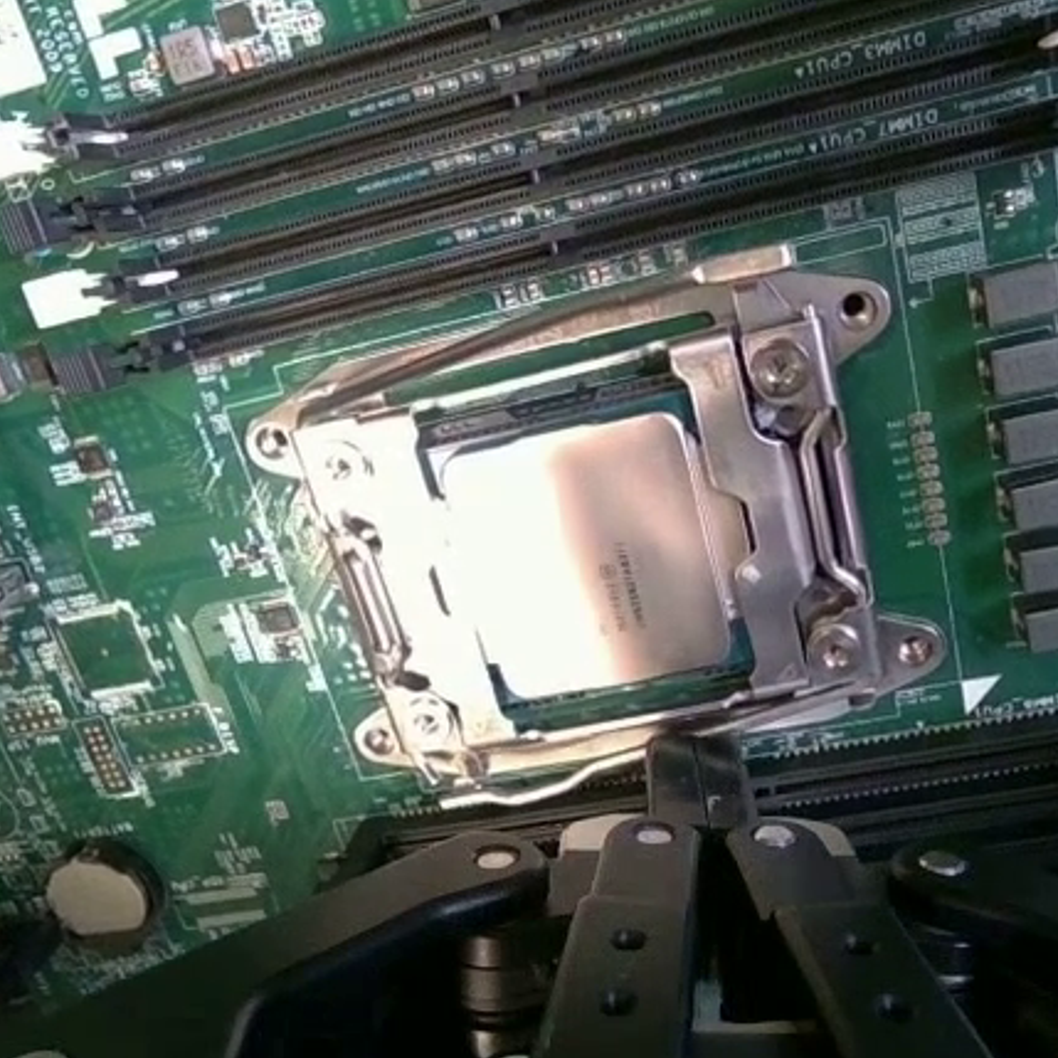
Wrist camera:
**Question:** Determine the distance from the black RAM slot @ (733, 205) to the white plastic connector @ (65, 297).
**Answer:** 95 millimetres

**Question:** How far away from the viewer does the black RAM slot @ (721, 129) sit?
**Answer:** 134 millimetres

